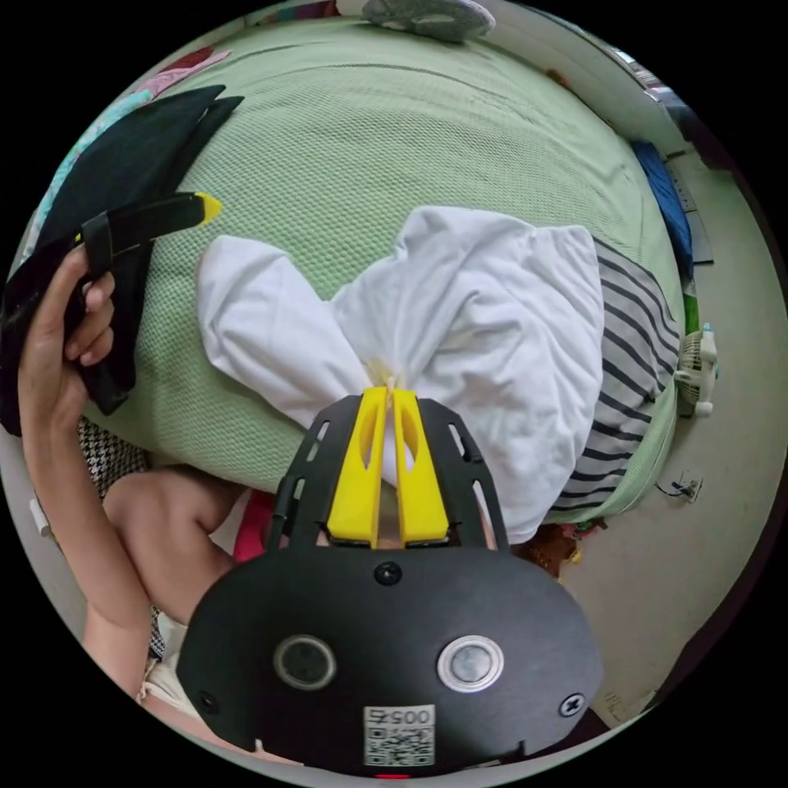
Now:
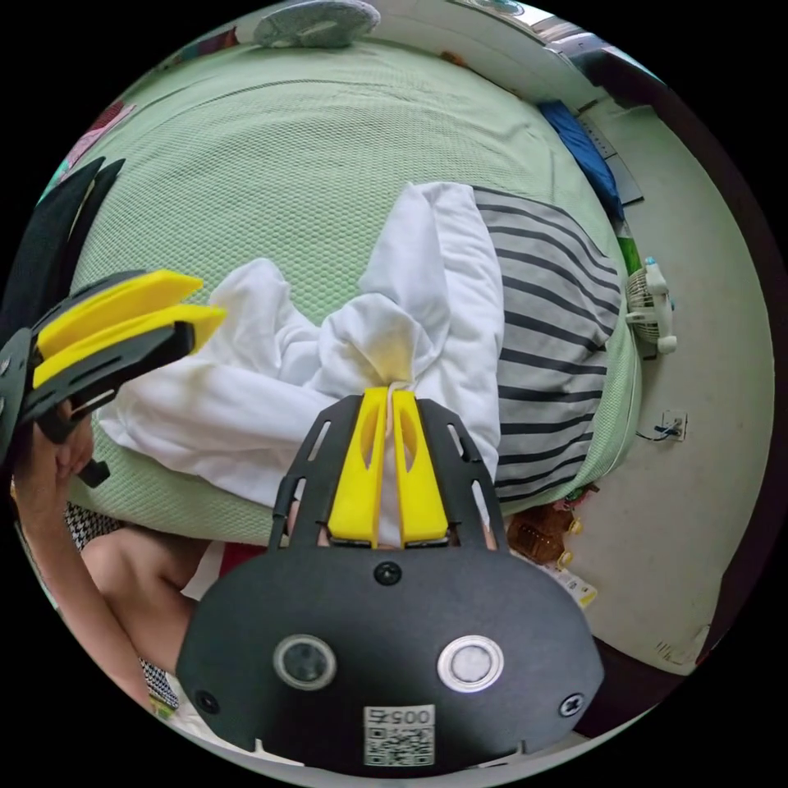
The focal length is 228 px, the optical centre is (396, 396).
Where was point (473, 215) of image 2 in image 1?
[594, 267]
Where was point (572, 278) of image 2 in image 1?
[648, 339]
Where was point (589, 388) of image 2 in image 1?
[636, 432]
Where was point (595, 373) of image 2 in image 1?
[643, 420]
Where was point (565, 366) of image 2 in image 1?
[626, 409]
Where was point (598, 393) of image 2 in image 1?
[640, 438]
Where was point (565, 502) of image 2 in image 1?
[574, 530]
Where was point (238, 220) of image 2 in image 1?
[394, 202]
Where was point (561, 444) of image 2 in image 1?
[603, 472]
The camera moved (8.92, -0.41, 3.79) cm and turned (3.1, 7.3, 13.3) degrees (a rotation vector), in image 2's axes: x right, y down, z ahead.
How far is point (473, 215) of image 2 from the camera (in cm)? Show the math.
Same point in image 1: (594, 267)
Lens distortion: too large to triangulate
Depth ≈ 18.6 cm
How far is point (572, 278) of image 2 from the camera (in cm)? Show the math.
Same point in image 1: (648, 339)
Lens distortion: too large to triangulate
Depth ≈ 20.4 cm
